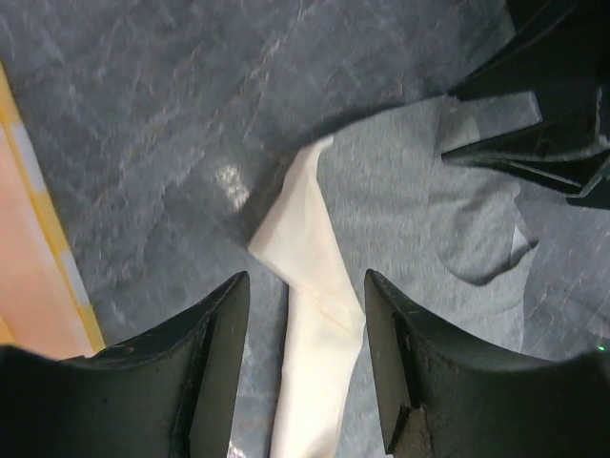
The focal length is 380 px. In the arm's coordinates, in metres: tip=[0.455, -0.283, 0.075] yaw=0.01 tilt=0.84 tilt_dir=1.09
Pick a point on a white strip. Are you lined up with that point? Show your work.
White strip: at (20, 134)
Spot straight below the gripper: (268, 256)
Gap right in the picture ≈ -0.096 m
Gap up in the picture ≈ 0.056 m
Picture right, in the arm's axes = (cos(yaw), sin(yaw)) = (cos(0.01), sin(0.01)) = (1.000, 0.010)
Picture up, in the arm's axes = (-sin(yaw), cos(yaw)) = (-0.010, 1.000)
Move = gap right × picture right + gap up × picture up = -0.096 × (1.000, 0.010) + 0.056 × (-0.010, 1.000) = (-0.097, 0.055) m
New position = tip + move = (0.455, -0.283) + (-0.097, 0.055) = (0.358, -0.228) m
Distance to move = √((-0.097)² + 0.055²) = 0.112 m
Lined up (within 0.02 m)? 0.112 ≥ 0.02, so no
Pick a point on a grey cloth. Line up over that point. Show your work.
Grey cloth: at (433, 226)
Spot straight below the gripper: (268, 256)
Gap right in the picture ≈ 0.134 m
Gap up in the picture ≈ 0.002 m
Picture right, in the arm's axes = (cos(yaw), sin(yaw)) = (cos(0.01), sin(0.01)) = (1.000, 0.010)
Picture up, in the arm's axes = (-sin(yaw), cos(yaw)) = (-0.010, 1.000)
Move = gap right × picture right + gap up × picture up = 0.134 × (1.000, 0.010) + 0.002 × (-0.010, 1.000) = (0.134, 0.003) m
New position = tip + move = (0.455, -0.283) + (0.134, 0.003) = (0.589, -0.280) m
Distance to move = √(0.134² + 0.003²) = 0.134 m
Lined up before moving (within 0.02 m)? 0.134 ≥ 0.02, so no
